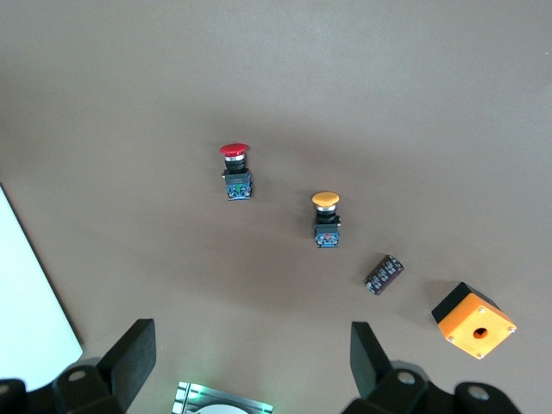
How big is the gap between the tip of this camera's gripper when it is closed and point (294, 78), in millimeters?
372

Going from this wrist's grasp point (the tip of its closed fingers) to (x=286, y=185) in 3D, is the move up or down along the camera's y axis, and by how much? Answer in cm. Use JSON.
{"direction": "up", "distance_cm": 9.5}

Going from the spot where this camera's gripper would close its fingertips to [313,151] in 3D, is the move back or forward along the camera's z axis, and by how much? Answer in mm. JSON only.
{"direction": "forward", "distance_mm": 319}

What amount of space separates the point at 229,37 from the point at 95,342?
1.981 ft

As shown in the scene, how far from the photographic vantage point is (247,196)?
19.09 inches

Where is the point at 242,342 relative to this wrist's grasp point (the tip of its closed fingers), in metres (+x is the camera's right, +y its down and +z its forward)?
(-0.055, 0.189, 0.452)

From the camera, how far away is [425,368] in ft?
1.992

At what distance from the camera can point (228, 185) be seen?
0.479m

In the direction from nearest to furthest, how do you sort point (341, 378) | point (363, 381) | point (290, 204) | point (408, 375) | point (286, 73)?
point (408, 375) < point (363, 381) < point (286, 73) < point (290, 204) < point (341, 378)

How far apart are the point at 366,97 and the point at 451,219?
0.227 m

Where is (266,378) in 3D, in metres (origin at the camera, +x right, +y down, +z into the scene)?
(-0.022, 0.329, 0.643)

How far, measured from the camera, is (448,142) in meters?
0.464

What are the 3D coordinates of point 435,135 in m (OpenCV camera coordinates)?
(0.220, -0.101, 0.462)

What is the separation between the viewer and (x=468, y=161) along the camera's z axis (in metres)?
0.471

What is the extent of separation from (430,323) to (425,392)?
53.9 cm

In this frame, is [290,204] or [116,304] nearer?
[290,204]

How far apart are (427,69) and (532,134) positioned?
174 millimetres

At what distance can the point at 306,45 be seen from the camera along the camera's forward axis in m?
0.435

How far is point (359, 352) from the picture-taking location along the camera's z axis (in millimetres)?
134

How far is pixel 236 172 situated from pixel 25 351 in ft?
1.491

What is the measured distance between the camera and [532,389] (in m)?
0.606

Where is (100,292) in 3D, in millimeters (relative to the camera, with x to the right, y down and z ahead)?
(-322, 153, 600)

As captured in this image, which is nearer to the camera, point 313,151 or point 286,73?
point 286,73

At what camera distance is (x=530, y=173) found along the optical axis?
1.545ft

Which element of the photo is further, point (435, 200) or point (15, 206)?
point (15, 206)

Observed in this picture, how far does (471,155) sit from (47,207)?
66.5 cm

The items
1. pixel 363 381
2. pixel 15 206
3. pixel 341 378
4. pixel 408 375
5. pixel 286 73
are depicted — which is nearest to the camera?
pixel 408 375
